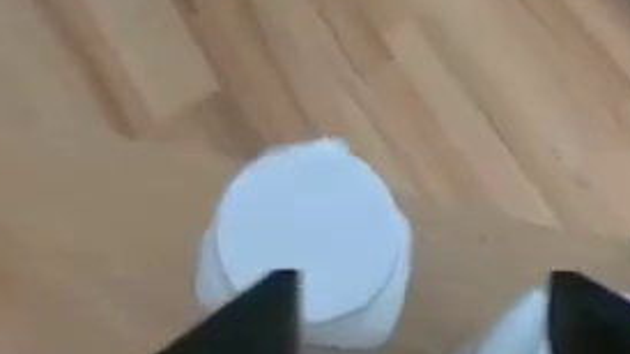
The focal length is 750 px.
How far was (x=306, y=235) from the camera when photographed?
6.26 inches

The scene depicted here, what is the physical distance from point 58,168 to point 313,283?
0.128 meters

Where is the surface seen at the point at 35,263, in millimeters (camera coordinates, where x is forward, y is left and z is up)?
(239, 87, -27)

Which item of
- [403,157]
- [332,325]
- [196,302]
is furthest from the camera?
[403,157]

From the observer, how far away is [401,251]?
0.162 meters

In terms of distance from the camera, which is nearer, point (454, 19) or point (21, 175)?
point (21, 175)

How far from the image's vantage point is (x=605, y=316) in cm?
8.6

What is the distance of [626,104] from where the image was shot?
43.1 cm

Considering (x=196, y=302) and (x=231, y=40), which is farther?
(x=231, y=40)

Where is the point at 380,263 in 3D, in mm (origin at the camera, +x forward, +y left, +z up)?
(157, -14, -18)

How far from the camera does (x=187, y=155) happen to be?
254mm

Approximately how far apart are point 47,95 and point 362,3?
187 millimetres

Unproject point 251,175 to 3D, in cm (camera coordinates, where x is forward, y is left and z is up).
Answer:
(16.2, 1.3, 0.0)

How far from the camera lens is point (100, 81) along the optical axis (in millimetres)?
423

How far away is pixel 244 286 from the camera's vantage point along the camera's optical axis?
0.509 feet

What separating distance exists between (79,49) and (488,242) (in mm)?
280

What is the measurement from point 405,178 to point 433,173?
16 mm

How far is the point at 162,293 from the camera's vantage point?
0.777ft

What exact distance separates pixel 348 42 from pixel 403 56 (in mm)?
33

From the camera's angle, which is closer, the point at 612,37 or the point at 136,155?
the point at 136,155

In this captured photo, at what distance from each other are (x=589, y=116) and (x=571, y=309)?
361 mm

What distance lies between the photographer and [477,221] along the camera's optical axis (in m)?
0.249

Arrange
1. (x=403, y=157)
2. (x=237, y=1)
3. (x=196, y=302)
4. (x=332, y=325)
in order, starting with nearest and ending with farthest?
1. (x=332, y=325)
2. (x=196, y=302)
3. (x=403, y=157)
4. (x=237, y=1)
